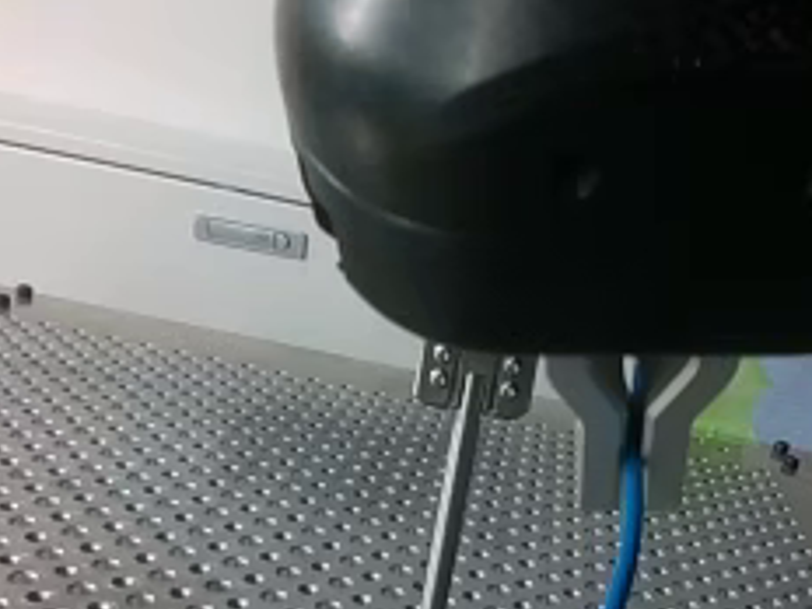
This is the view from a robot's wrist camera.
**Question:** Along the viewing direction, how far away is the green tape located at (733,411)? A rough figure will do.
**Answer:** 74 centimetres

